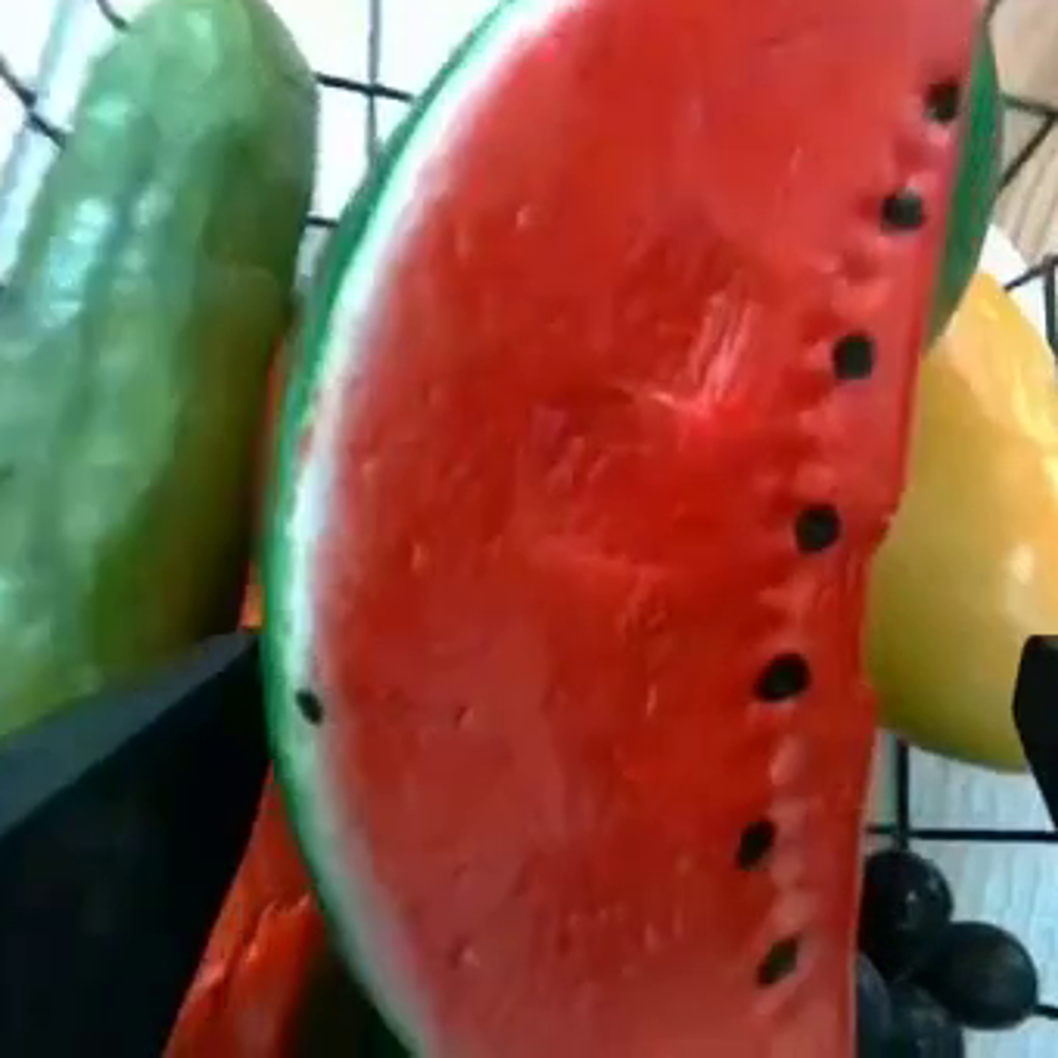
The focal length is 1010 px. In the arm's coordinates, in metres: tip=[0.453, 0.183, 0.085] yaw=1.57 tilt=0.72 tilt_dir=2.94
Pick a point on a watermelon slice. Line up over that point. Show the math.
Watermelon slice: pixel (595, 406)
Going straight down, the gripper lands at: (672, 681)
Offset right in the image ~ -0.014 m
Offset up in the image ~ 0.016 m
Image right, in the arm's axes = (cos(yaw), sin(yaw)) = (cos(1.57), sin(1.57)) = (0.001, 1.000)
Image up, in the arm's axes = (-sin(yaw), cos(yaw)) = (-1.000, 0.001)
Move = offset right * image right + offset up * image up = -0.014 * (0.001, 1.000) + 0.016 * (-1.000, 0.001) = (-0.016, -0.014) m
New position = tip + move = (0.453, 0.183) + (-0.016, -0.014) = (0.437, 0.169) m
Length of the move = sqrt((-0.016)**2 + (-0.014)**2) = 0.021 m
Lined up before the move (within 0.02 m)? 0.021 >= 0.02, so no
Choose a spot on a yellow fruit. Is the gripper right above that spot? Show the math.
Yellow fruit: pixel (997, 571)
Going straight down, the gripper lands at: (672, 681)
Offset right in the image ~ 0.060 m
Offset up in the image ~ 0.024 m
Image right, in the arm's axes = (cos(yaw), sin(yaw)) = (cos(1.57), sin(1.57)) = (0.001, 1.000)
Image up, in the arm's axes = (-sin(yaw), cos(yaw)) = (-1.000, 0.001)
Move = offset right * image right + offset up * image up = 0.060 * (0.001, 1.000) + 0.024 * (-1.000, 0.001) = (-0.024, 0.060) m
New position = tip + move = (0.453, 0.183) + (-0.024, 0.060) = (0.429, 0.243) m
Length of the move = sqrt((-0.024)**2 + 0.060**2) = 0.065 m
Lined up (within 0.02 m)? 0.065 >= 0.02, so no
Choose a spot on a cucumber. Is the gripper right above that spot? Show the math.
Cucumber: pixel (85, 546)
Going straight down, the gripper lands at: (672, 681)
Offset right in the image ~ -0.069 m
Offset up in the image ~ 0.019 m
Image right, in the arm's axes = (cos(yaw), sin(yaw)) = (cos(1.57), sin(1.57)) = (0.001, 1.000)
Image up, in the arm's axes = (-sin(yaw), cos(yaw)) = (-1.000, 0.001)
Move = offset right * image right + offset up * image up = -0.069 * (0.001, 1.000) + 0.019 * (-1.000, 0.001) = (-0.019, -0.069) m
New position = tip + move = (0.453, 0.183) + (-0.019, -0.069) = (0.434, 0.114) m
Length of the move = sqrt((-0.019)**2 + (-0.069)**2) = 0.072 m
Lined up (within 0.02 m)? 0.072 >= 0.02, so no
